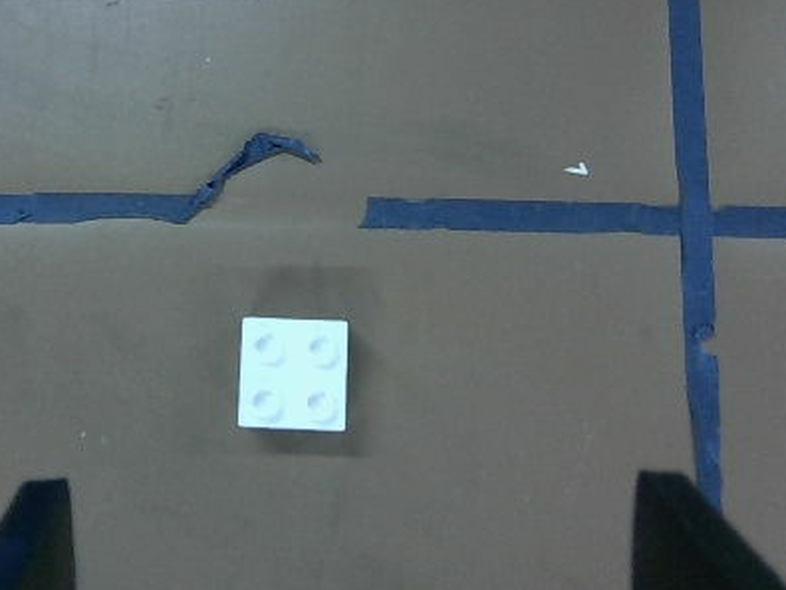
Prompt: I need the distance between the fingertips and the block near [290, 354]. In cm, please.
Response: Approx. 11.4 centimetres.

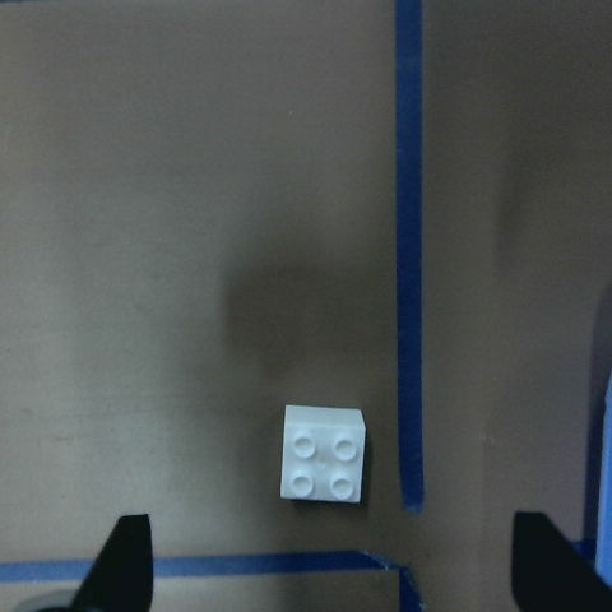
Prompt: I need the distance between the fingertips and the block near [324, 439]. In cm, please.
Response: Approx. 8.2 centimetres.

